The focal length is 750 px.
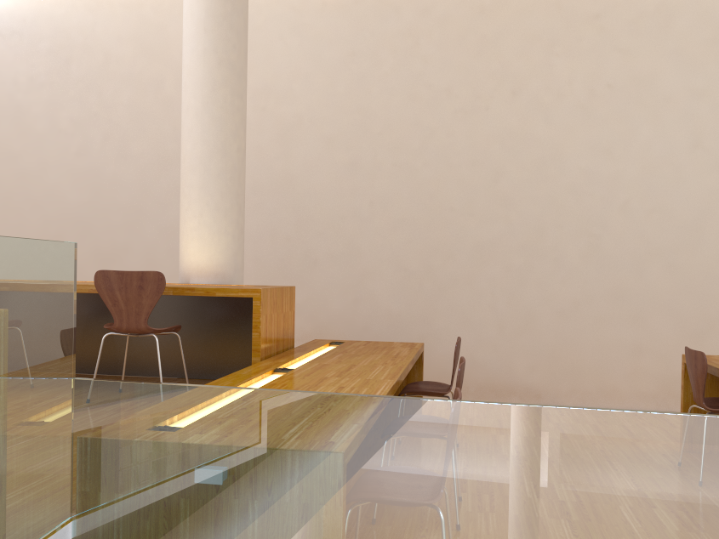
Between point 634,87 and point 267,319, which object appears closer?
point 267,319

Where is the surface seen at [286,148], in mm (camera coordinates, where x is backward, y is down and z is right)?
(-6577, -1053, -636)

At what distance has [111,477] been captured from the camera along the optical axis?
2.04 m

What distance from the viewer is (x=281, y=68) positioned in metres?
6.59

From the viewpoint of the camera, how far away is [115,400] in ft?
6.70

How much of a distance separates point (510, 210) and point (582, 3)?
5.81ft

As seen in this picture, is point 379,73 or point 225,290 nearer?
point 225,290

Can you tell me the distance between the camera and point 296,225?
656cm

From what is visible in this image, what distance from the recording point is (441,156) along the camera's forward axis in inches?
251

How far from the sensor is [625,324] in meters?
6.14

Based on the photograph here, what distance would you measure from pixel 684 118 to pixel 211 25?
149 inches

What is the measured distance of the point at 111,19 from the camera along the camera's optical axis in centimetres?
683

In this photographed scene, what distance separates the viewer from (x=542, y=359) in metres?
6.24

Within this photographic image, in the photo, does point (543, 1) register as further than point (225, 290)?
Yes

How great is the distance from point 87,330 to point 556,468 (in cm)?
386

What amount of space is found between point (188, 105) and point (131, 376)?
1.79 m

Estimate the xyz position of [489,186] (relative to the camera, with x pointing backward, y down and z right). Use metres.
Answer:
(-6.31, -0.69, 1.09)

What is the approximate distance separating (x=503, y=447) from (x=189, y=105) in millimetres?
3733

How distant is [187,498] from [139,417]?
0.82ft

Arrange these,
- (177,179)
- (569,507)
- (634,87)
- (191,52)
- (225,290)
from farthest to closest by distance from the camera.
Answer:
(177,179) > (634,87) > (191,52) > (225,290) > (569,507)

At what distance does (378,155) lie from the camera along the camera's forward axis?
6.46 metres

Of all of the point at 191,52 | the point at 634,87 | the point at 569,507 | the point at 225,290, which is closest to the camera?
the point at 569,507

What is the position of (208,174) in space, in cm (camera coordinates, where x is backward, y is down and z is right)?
(-486, -61, -97)
